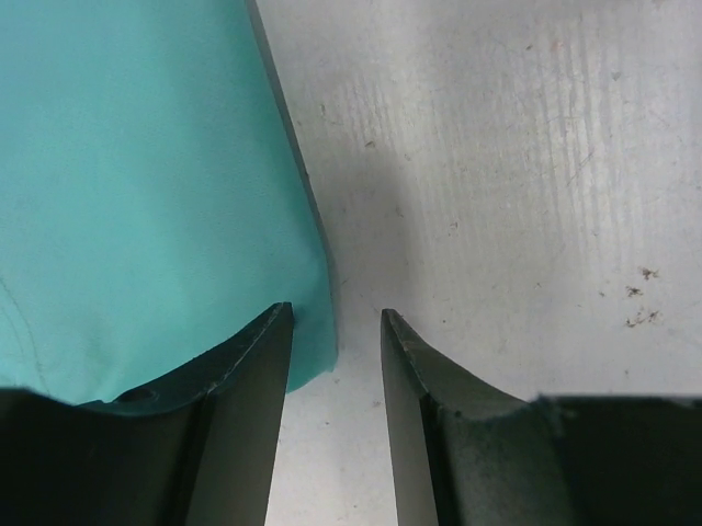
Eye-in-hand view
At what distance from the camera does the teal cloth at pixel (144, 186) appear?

The teal cloth at pixel (144, 186) sits about 16.8 centimetres away.

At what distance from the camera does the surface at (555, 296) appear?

The surface at (555, 296) sits about 15.1 centimetres away.

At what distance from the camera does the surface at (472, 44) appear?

The surface at (472, 44) sits about 13.0 centimetres away.

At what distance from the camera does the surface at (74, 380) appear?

The surface at (74, 380) sits about 21.0 centimetres away.

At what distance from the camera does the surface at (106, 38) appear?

The surface at (106, 38) sits about 15.1 centimetres away.

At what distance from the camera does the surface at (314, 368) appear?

The surface at (314, 368) sits about 17.9 centimetres away.

